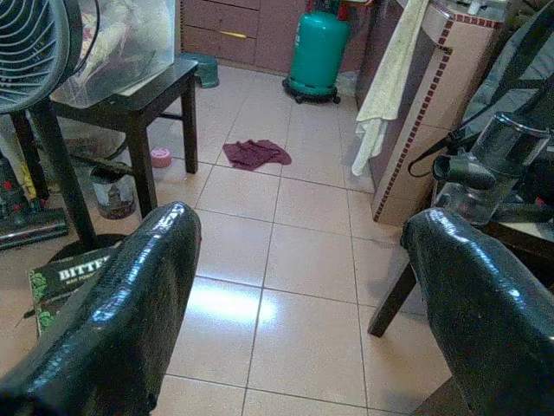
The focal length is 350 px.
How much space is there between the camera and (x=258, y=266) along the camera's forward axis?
1.007 m

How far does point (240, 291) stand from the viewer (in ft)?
3.080

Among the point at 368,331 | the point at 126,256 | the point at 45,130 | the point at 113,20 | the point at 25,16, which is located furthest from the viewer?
the point at 368,331

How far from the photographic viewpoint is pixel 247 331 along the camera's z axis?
33.81 inches

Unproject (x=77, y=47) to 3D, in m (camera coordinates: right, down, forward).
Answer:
(-0.272, -0.209, 0.474)

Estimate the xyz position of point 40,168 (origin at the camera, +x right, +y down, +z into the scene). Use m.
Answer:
(-0.675, -0.095, 0.993)

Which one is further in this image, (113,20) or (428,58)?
(428,58)

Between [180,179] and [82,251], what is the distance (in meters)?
0.419

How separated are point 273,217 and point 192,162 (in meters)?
0.356

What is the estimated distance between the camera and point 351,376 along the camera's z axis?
813 millimetres

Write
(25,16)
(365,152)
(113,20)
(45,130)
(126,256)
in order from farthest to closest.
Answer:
(365,152) > (113,20) > (45,130) > (25,16) > (126,256)

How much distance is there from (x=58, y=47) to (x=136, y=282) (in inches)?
19.91

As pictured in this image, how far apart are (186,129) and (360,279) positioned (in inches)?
28.54

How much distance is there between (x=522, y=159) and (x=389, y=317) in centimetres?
46.3

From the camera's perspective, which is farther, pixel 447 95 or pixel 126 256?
pixel 447 95

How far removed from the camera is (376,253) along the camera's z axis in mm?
1106

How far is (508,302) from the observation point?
0.062 metres

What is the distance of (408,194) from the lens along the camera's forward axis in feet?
3.744

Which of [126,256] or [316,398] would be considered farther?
[316,398]

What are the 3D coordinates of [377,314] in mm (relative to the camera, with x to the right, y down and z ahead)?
(244, 275, 869)

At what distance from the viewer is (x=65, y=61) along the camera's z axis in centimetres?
46.0

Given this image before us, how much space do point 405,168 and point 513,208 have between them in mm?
446

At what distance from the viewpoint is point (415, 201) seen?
1.150 meters
